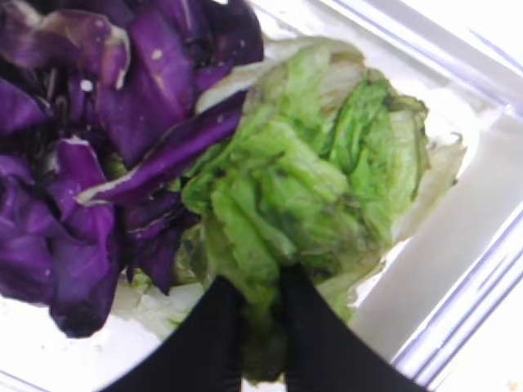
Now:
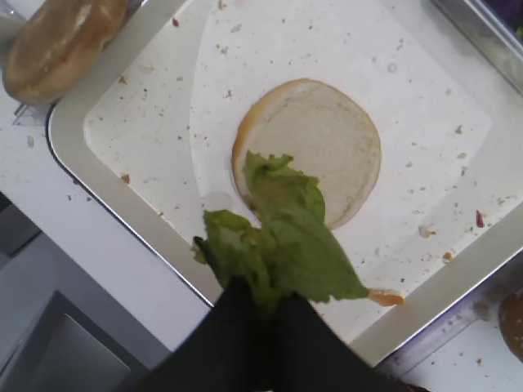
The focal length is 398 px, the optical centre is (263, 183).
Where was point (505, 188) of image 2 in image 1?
out of view
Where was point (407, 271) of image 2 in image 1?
out of view
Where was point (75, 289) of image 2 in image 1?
out of view
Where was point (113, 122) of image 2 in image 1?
out of view
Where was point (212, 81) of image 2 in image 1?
out of view
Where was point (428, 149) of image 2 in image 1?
out of view
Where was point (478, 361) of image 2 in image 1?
out of view
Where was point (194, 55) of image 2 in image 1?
out of view
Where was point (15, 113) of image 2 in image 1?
out of view
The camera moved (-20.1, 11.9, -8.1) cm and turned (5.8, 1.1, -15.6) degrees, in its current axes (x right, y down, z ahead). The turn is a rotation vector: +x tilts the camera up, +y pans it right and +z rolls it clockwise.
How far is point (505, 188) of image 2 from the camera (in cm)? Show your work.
Same point in image 1: out of view, so can't triangulate
Depth by eye ~ 25.0 cm
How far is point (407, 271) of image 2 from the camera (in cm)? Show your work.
Same point in image 1: out of view, so can't triangulate
Depth by eye ~ 26.4 cm
